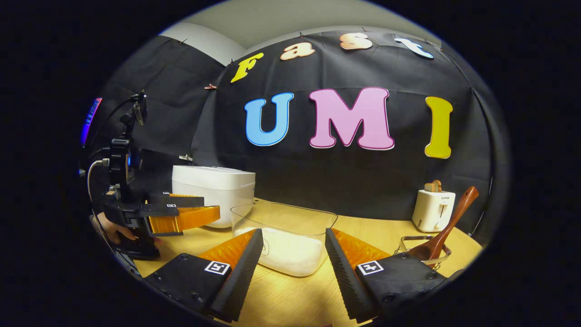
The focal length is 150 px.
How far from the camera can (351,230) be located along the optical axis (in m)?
0.43

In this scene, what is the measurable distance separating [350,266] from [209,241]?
35.7cm

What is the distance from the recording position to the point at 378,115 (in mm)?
478

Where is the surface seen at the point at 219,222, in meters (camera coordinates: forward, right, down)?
(0.350, -0.204, 0.174)

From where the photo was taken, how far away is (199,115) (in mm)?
908

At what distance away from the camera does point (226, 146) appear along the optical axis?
849 millimetres

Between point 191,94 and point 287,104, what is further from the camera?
point 191,94

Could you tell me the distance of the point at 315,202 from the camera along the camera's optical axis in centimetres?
66.0

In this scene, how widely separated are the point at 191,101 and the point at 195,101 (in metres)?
0.03

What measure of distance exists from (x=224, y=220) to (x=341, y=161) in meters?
0.49

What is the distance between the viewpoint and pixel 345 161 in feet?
1.88

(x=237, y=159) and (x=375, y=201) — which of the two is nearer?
(x=375, y=201)

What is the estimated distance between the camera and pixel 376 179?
524 millimetres

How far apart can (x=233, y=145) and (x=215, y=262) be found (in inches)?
32.99

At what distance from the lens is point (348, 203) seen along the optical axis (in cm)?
59.1

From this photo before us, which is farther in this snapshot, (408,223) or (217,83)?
(217,83)

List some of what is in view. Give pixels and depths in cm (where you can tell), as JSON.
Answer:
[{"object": "small white toaster", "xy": [433, 209]}, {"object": "tub", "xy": [283, 227]}, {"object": "wooden spoon", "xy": [437, 243]}, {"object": "rice cooker", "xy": [213, 191], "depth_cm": 33.9}, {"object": "wire chopstick holder", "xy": [404, 243]}]

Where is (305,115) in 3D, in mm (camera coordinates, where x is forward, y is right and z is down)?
(621, 61, -268)
